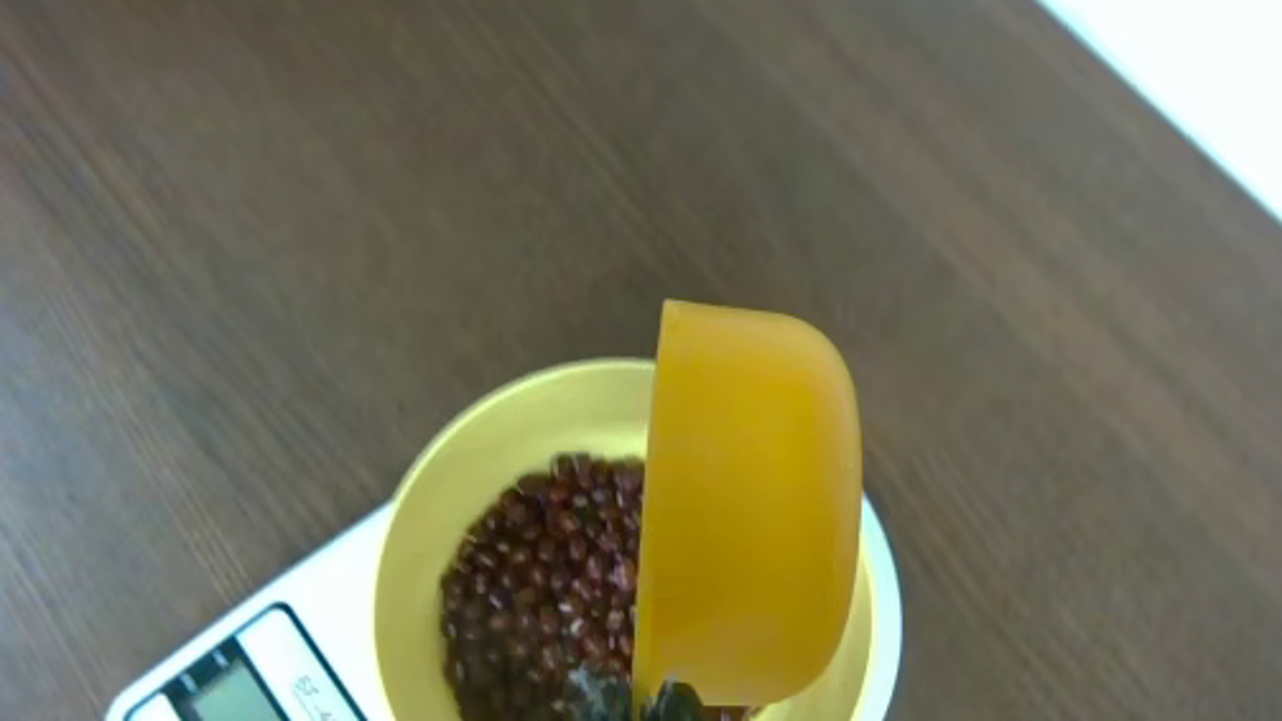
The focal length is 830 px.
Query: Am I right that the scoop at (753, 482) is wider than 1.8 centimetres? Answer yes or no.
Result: Yes.
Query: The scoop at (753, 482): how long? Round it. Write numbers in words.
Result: Six centimetres.
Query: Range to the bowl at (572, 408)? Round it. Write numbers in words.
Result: Twenty-two centimetres.
